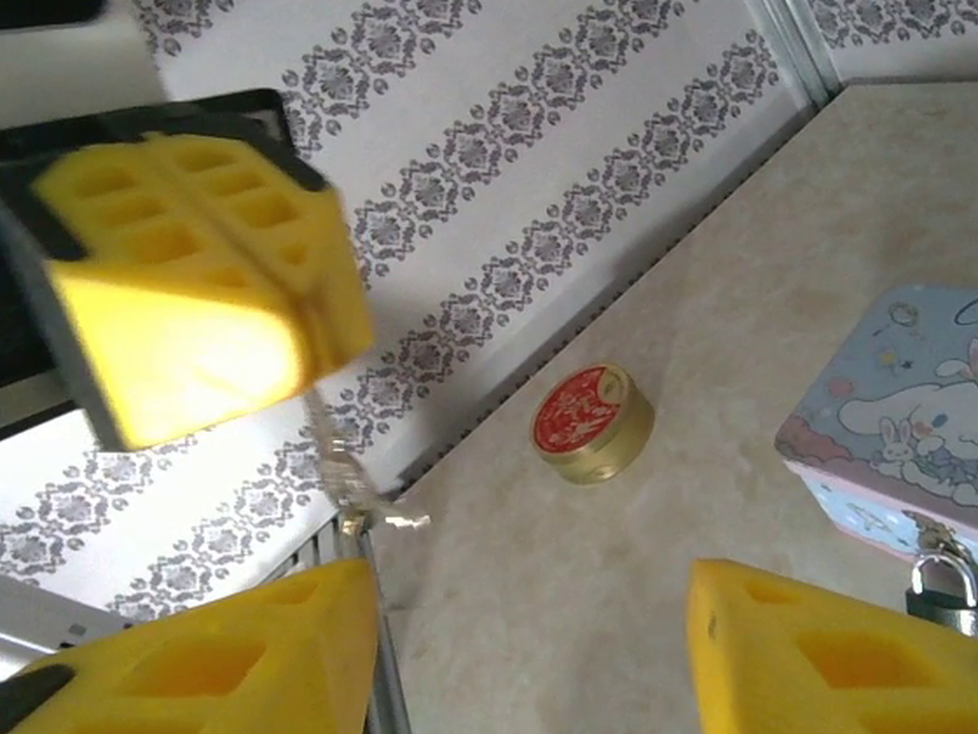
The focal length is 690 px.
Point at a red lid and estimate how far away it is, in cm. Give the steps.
Pixel: (589, 422)
Edges: (552, 466), (634, 383)
Apparent size = sqrt((634 - 552)^2 + (466 - 383)^2) = 117 px
Real size: about 9.2 cm
Distance = focal length * real size / apparent size = 690 * 9.2 / 117 = 54.3 cm
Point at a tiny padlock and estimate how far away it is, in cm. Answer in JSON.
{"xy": [945, 579], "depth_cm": 30.7}
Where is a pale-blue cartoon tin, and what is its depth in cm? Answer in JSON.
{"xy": [956, 406], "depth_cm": 31.4}
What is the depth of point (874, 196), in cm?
58.6
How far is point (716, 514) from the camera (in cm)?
45.2
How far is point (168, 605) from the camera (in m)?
0.741
